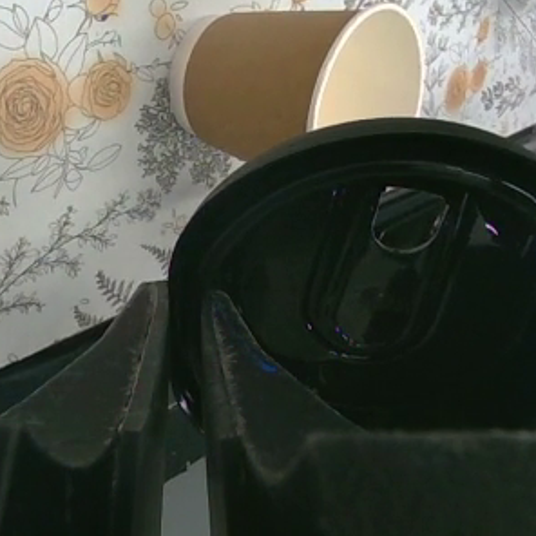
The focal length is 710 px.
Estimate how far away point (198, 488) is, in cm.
46.0
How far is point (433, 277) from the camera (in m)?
0.145
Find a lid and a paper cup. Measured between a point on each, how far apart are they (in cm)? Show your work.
Lid: pixel (415, 265), depth ≈ 14.5 cm
Paper cup: pixel (259, 78), depth ≈ 29.2 cm
Offset across the image ≈ 6.8 cm
Depth offset = 29.2 − 14.5 = 14.7 cm
Total distance = √(offset across the image² + depth offset²) = √(6.8² + 14.7²) = 16.2 cm
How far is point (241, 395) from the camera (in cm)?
8.6
